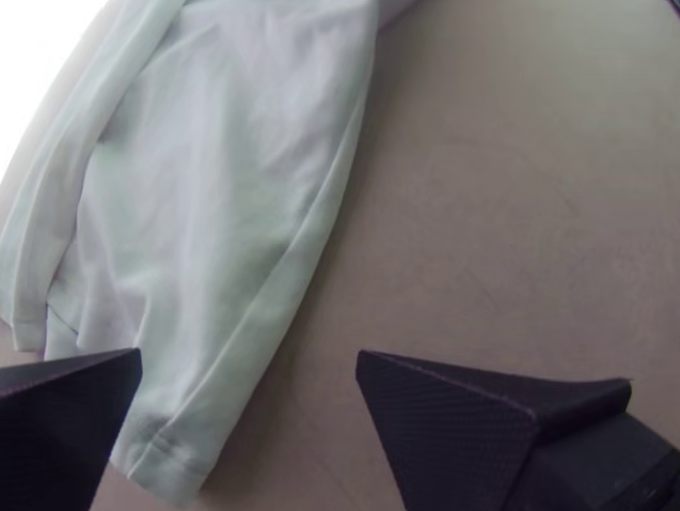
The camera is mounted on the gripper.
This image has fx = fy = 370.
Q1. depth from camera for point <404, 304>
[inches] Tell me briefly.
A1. It's about 5.4 inches away.

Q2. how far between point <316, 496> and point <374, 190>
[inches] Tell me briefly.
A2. 5.0 inches or so.

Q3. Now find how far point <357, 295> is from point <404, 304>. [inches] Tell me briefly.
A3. About 0.7 inches, straight-line.

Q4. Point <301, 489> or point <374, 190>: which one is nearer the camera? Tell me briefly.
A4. Point <301, 489> is closer.

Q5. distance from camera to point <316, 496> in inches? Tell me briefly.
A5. Somewhere near 4.7 inches.

